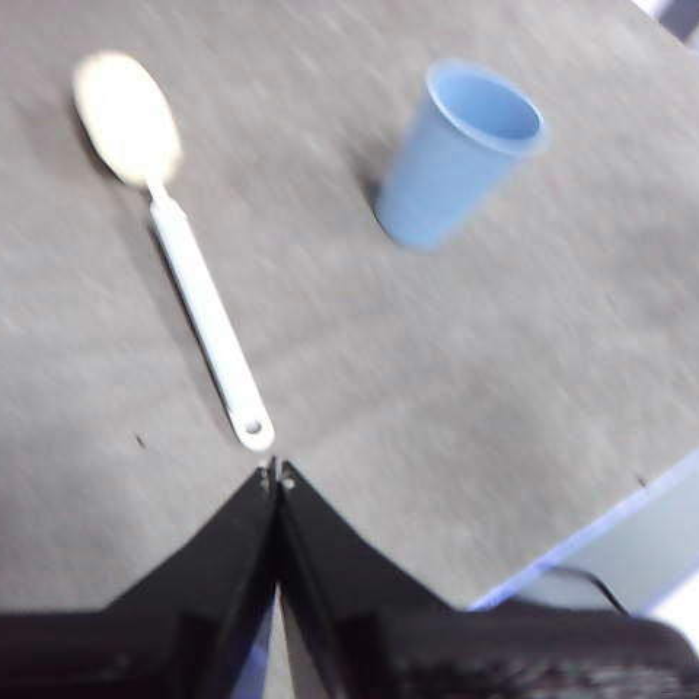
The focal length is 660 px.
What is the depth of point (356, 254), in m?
0.464
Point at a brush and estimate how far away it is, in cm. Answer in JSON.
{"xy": [181, 248], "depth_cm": 39.2}
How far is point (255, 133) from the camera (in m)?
0.505
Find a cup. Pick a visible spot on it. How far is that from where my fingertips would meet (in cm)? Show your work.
Where the fingertips would meet: pixel (275, 484), depth ≈ 13.3 cm
Cup: pixel (457, 153), depth ≈ 43.2 cm
Forward = object depth - fingertip depth = 43.2 - 13.3 = 29.9 cm
Right of the fingertips ≈ 11.8 cm
Down from the fingertips ≈ -15.5 cm
Straight-line distance = √(forward² + right² + down²) = √(29.9² + 11.8² + (-15.5)²) = 35.7 cm
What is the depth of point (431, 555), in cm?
35.1
